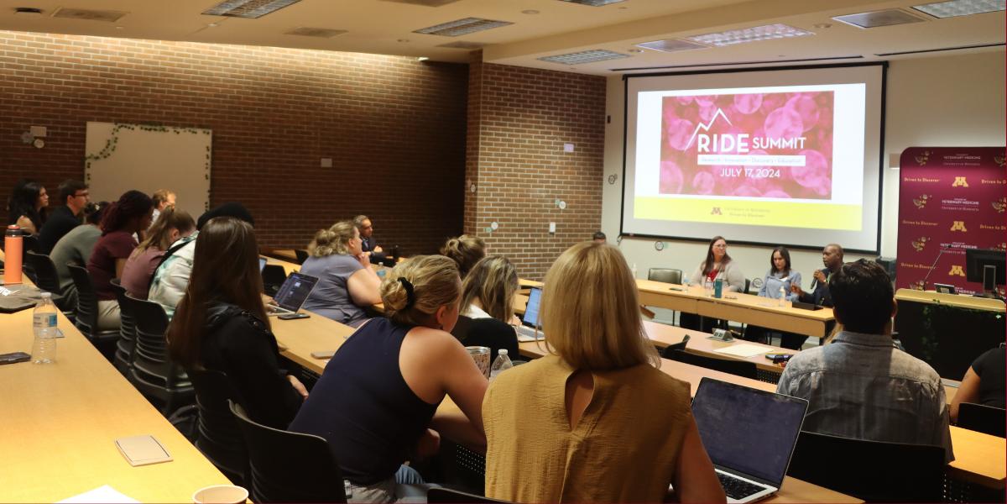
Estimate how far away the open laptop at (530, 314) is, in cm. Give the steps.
Edge pixels: (532, 287), (534, 341)
True span ≈ 32.1 cm
Span in the image = sqrt((534 - 532)^2 + (341 - 287)^2) = 54 px
Focal length ≈ 840 px
Depth = focal length * true span / span in the image = 840 * 32.1 / 54 = 499.3 cm
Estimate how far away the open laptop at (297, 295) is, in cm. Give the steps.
Edge pixels: (306, 274), (280, 312)
True span ≈ 28.4 cm
Span in the image = sqrt((306 - 280)^2 + (312 - 274)^2) = 46 px
Depth = focal length * true span / span in the image = 840 * 28.4 / 46 = 518.6 cm
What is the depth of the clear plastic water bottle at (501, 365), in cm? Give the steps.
Edge pixels: (488, 379), (513, 362)
True span ≈ 12.1 cm
Span in the image = sqrt((513 - 488)^2 + (379 - 362)^2) = 30 px
Depth = focal length * true span / span in the image = 840 * 12.1 / 30 = 338.8 cm
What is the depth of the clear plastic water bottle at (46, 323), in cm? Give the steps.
Edge pixels: (46, 292), (44, 363)
True span ≈ 27.9 cm
Span in the image = sqrt((46 - 44)^2 + (363 - 292)^2) = 71 px
Depth = focal length * true span / span in the image = 840 * 27.9 / 71 = 330.1 cm
